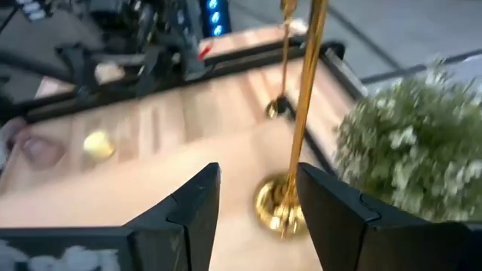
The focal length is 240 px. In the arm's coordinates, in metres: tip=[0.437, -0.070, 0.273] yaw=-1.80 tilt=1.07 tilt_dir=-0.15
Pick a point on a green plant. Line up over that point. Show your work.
Green plant: pixel (410, 143)
Where the gripper would land: (274, 256)
Error right in the image ≈ 0.131 m
Error up in the image ≈ 0.080 m
Image right, in the arm's axes = (cos(yaw), sin(yaw)) = (cos(-1.80), sin(-1.80)) = (-0.227, -0.974)
Image up, in the arm's axes = (-sin(yaw), cos(yaw)) = (0.974, -0.227)
Move = error right * image right + error up * image up = 0.131 * (-0.227, -0.974) + 0.080 * (0.974, -0.227) = (0.048, -0.146) m
Goal = tip + move = (0.437, -0.070) + (0.048, -0.146) = (0.485, -0.216) m
Length of the move = sqrt(0.048^2 + (-0.146)^2) = 0.154 m
Already lined up (within 0.02 m)? 0.154 >= 0.02, so no
